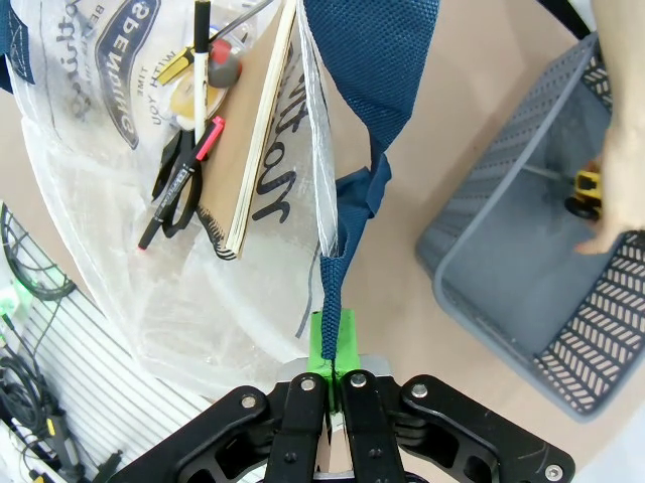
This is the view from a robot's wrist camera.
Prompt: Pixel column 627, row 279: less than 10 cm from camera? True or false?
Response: false

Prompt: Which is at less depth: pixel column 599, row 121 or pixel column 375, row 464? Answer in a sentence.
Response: Looking at pixel column 599, row 121 and pixel column 375, row 464, the camera sits closer to pixel column 375, row 464.

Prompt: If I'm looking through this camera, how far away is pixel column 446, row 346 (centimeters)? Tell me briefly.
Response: The depth of pixel column 446, row 346 is 34.5 cm.

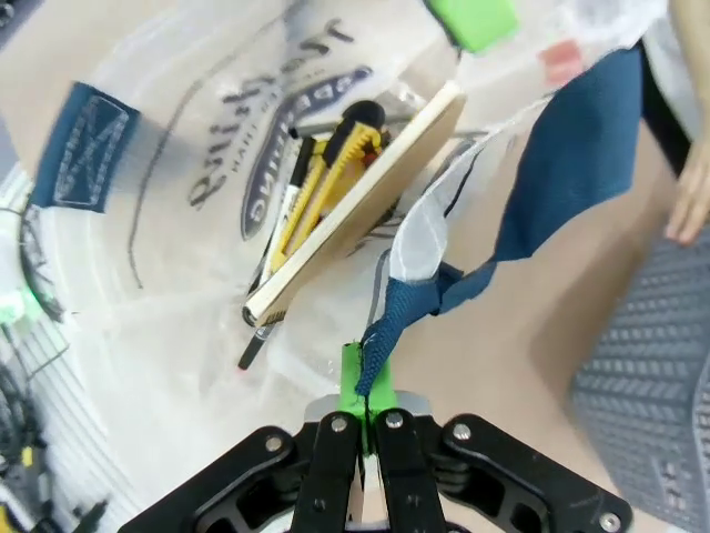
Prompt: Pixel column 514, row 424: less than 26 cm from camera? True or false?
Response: false

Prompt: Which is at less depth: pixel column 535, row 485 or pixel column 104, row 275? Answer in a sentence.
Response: Looking at pixel column 535, row 485 and pixel column 104, row 275, the camera sits closer to pixel column 535, row 485.

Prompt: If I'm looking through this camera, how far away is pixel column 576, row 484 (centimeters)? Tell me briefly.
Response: The depth of pixel column 576, row 484 is 7.3 cm.

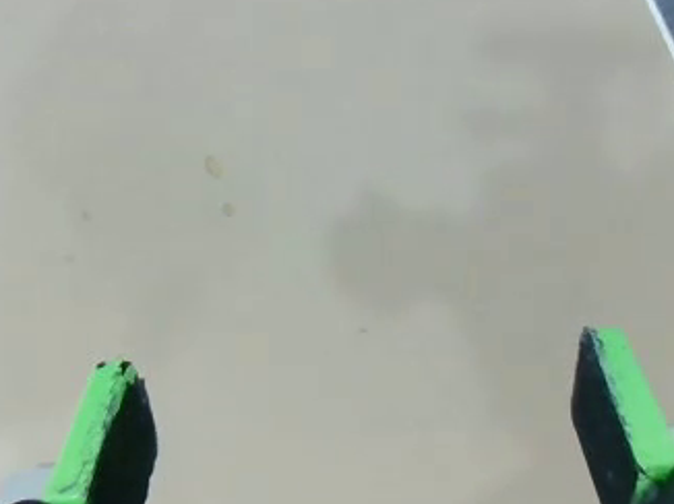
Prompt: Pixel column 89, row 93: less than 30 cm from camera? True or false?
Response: false

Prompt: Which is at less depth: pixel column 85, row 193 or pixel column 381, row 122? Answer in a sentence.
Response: Looking at pixel column 85, row 193 and pixel column 381, row 122, the camera sits closer to pixel column 381, row 122.

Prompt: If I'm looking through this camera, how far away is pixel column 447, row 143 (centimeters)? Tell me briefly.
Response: The depth of pixel column 447, row 143 is 33.8 cm.

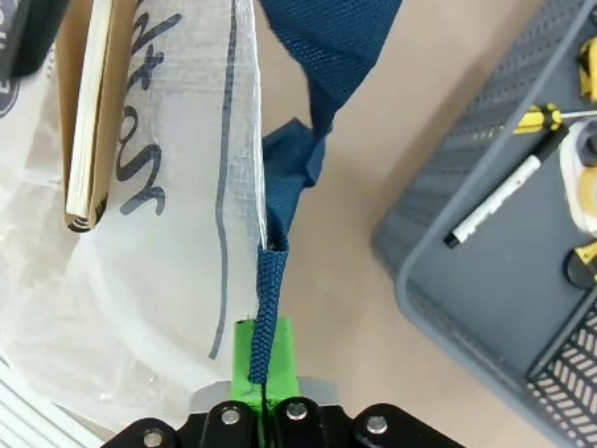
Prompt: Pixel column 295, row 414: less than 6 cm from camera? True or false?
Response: false

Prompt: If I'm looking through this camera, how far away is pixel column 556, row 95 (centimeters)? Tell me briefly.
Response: The depth of pixel column 556, row 95 is 33.9 cm.

